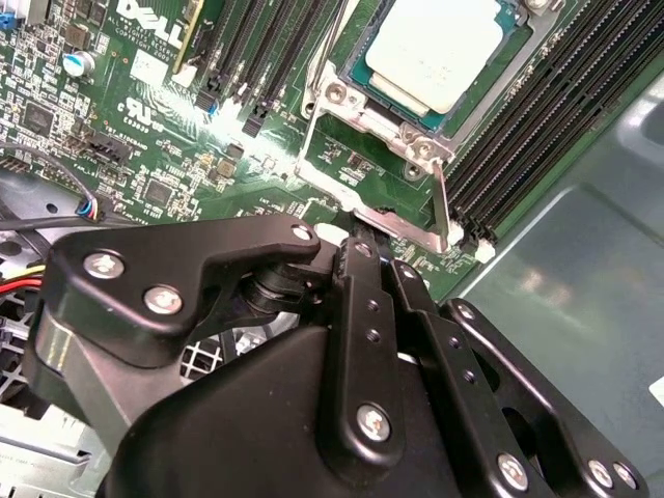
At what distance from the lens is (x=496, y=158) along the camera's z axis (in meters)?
0.189

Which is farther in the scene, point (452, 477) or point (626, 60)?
point (626, 60)

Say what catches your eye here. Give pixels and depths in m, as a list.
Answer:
- cpu cover (519, 57): 0.168 m
- thin metal lever (441, 202): 0.188 m

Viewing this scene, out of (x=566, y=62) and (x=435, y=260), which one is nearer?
(x=566, y=62)

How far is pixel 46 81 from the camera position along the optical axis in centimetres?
17.2

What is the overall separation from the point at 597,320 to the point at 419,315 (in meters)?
0.093

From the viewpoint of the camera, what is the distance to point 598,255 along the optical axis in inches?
6.41

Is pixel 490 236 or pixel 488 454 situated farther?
pixel 490 236

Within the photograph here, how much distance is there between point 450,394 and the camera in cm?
7.9

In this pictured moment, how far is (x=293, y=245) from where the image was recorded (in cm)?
10.7

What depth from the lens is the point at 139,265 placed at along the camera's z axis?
73 millimetres

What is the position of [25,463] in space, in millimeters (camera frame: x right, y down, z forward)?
(-136, 96, 181)

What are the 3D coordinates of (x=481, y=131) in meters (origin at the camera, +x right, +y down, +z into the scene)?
(0.068, -0.052, 0.185)

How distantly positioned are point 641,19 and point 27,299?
0.286m

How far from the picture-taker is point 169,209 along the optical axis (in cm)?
20.5

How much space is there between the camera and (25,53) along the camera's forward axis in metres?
0.167

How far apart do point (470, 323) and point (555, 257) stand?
93 millimetres

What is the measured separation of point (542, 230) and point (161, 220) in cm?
18.9
